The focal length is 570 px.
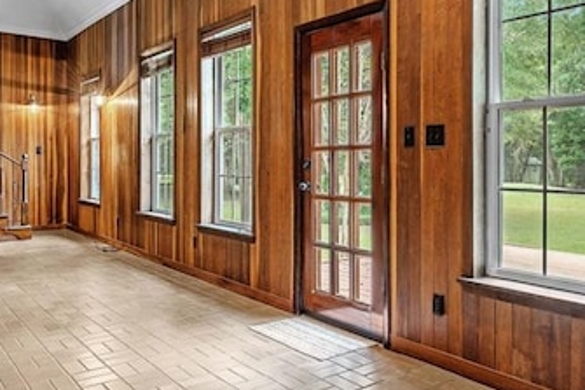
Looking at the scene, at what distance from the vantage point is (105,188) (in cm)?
795

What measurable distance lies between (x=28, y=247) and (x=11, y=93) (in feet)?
9.56

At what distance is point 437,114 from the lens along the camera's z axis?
329cm

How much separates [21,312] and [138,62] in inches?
138

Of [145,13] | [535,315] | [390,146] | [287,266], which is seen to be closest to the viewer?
[535,315]

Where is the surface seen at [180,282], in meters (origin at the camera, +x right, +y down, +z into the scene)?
(-1.09, 0.84, 5.53)

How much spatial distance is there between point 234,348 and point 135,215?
378 cm

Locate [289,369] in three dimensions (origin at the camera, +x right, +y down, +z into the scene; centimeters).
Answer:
(-2, 100, 332)

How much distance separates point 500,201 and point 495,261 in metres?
0.33

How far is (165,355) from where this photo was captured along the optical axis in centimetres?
351

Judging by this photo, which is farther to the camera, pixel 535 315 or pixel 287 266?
pixel 287 266

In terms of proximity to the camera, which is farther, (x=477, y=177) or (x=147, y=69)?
(x=147, y=69)

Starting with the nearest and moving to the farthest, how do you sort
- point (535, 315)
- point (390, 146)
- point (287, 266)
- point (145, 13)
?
1. point (535, 315)
2. point (390, 146)
3. point (287, 266)
4. point (145, 13)

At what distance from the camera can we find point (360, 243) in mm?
3921

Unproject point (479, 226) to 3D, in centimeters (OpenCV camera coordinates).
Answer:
(102, 17, 315)

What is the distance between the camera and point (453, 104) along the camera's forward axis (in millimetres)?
3197

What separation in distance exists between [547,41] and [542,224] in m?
0.94

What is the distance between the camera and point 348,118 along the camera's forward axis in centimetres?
398

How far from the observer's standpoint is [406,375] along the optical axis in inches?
127

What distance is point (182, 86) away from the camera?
233 inches

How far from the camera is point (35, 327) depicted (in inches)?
160

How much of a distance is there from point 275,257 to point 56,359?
1834 millimetres

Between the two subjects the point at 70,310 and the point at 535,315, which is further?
the point at 70,310
